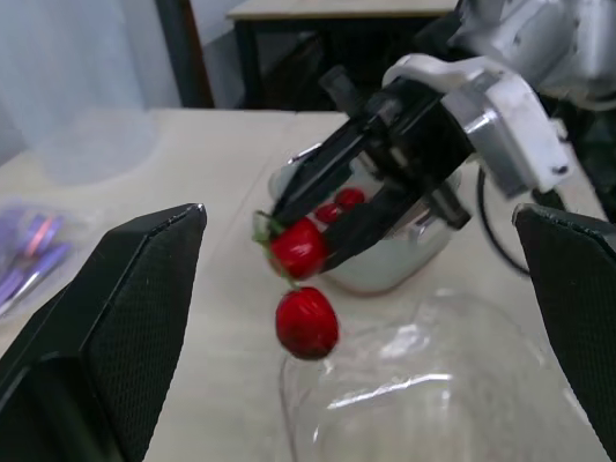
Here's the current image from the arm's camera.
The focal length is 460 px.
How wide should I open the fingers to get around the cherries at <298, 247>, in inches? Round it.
1 inch.
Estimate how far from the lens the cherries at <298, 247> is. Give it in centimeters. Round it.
20 centimeters.
